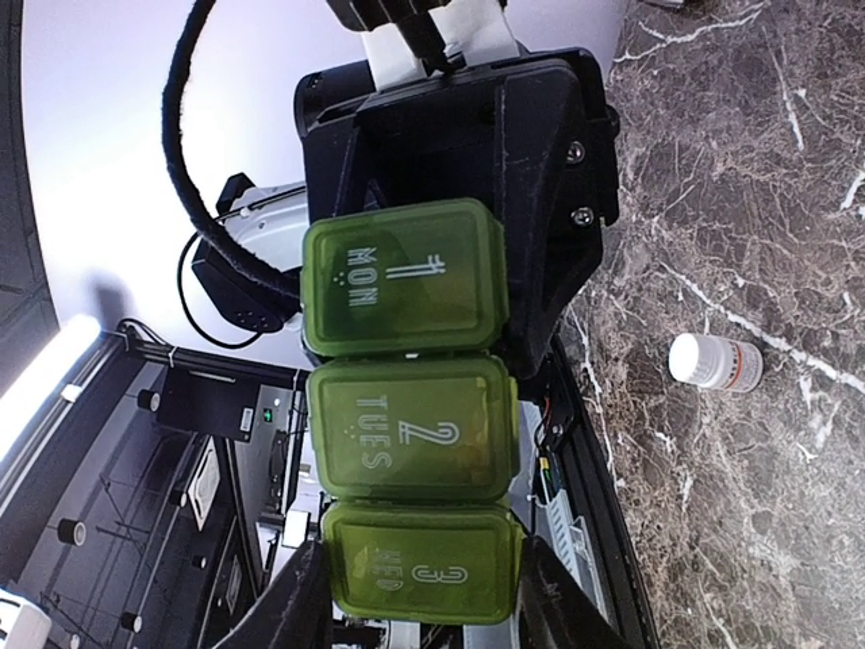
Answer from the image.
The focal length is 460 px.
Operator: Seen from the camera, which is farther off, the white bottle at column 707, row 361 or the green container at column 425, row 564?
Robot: white bottle
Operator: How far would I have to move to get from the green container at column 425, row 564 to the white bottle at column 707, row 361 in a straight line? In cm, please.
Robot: 22.0
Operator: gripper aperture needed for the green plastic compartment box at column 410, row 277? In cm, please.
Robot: 2.8
